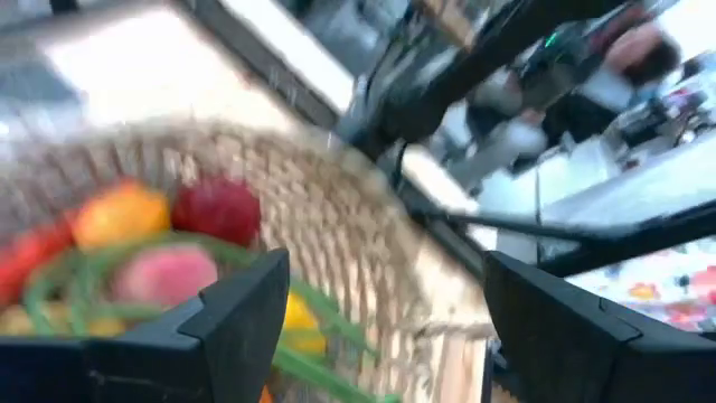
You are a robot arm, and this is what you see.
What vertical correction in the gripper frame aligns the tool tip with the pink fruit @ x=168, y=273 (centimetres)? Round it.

It's 8 cm down.

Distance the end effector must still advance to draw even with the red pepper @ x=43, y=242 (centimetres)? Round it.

15 cm or so.

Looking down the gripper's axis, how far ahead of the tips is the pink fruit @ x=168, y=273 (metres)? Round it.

About 0.14 m, forward only.

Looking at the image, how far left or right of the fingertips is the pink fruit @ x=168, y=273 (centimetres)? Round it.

15 cm left, more or less.

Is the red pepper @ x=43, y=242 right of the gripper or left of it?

Confirmed: left.

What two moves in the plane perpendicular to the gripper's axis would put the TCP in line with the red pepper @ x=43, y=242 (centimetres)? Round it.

Go 25 cm left and 6 cm down.

